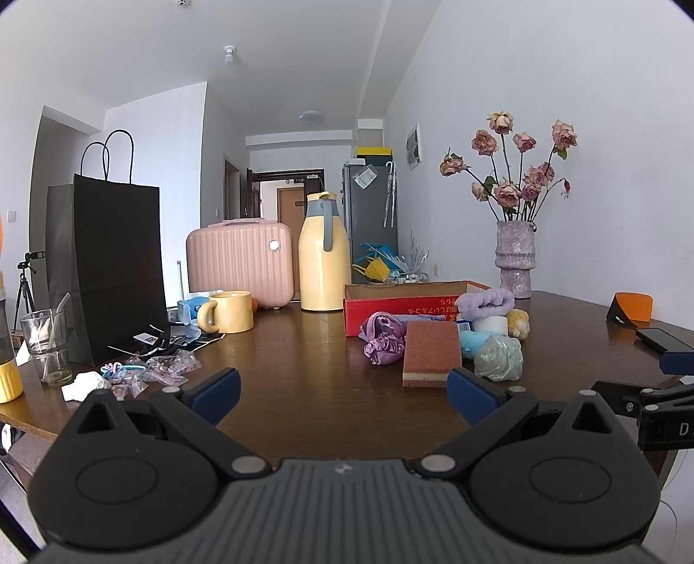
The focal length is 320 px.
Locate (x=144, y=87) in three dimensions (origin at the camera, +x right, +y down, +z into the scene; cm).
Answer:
(-206.7, -209.5, 236.9)

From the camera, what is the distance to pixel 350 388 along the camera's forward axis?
1.246 ft

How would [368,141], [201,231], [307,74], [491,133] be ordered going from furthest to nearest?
[368,141] → [307,74] → [491,133] → [201,231]

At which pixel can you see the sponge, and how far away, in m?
(430, 352), 0.377 m

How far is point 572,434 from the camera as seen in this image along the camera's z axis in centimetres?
5.9

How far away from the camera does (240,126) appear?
4000 mm

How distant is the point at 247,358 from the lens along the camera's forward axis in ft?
1.605

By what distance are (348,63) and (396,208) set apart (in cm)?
161.9

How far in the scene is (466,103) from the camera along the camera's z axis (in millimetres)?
1472

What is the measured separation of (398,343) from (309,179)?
4885 millimetres

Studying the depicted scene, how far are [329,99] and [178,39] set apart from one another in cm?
200.7

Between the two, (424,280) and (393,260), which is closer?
(424,280)

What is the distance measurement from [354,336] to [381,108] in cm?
365.7

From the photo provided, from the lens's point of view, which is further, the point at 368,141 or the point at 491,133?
the point at 368,141

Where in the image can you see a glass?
(45, 342)

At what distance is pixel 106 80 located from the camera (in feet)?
6.517

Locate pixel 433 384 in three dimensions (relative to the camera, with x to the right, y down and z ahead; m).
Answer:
(0.104, 0.110, 0.360)

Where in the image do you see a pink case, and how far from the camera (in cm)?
(241,260), 83.2 cm

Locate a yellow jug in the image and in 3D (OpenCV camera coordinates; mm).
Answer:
(324, 256), at (-51, -86, 810)

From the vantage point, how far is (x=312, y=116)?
3.925 m

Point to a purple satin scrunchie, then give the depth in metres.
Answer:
[382, 342], 0.441 metres

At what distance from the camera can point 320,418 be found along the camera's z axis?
12.09 inches

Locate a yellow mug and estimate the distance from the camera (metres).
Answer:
[228,312], 0.630 metres
